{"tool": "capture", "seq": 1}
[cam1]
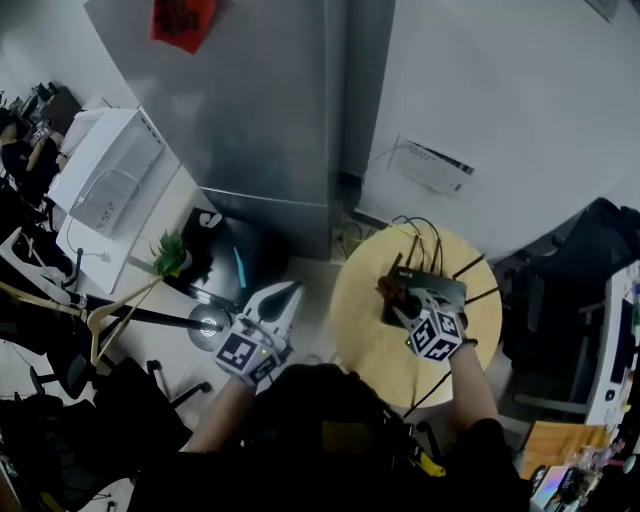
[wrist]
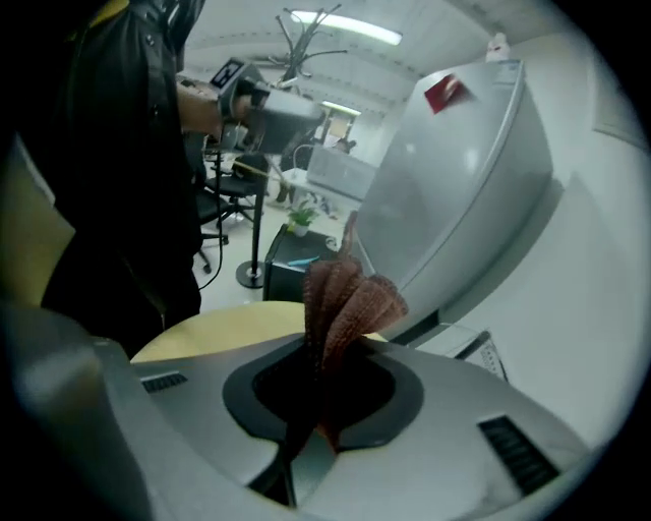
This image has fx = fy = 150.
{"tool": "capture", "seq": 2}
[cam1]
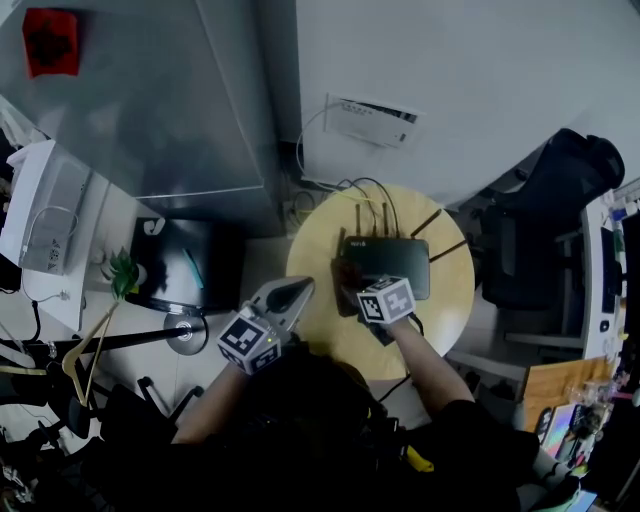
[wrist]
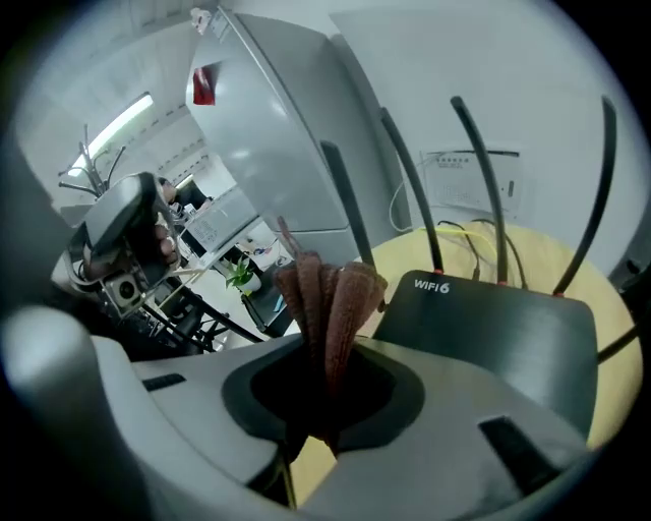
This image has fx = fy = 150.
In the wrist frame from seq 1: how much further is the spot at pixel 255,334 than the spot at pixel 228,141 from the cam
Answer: About 3.1 inches
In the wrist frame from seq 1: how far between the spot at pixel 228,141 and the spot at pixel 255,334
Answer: About 12.0 inches
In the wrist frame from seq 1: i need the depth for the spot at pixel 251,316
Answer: About 10.2 inches
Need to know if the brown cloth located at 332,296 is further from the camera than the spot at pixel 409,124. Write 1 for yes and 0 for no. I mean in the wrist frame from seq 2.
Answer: 0
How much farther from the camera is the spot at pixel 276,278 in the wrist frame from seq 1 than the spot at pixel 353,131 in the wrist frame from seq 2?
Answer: 9.7 inches
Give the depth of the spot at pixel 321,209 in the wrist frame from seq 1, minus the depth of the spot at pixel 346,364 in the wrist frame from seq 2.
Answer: 101.5 inches
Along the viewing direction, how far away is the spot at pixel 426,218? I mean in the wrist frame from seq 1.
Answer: About 15.1 inches
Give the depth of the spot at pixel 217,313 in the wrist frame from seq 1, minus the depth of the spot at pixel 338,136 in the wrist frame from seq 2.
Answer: -7.7 inches
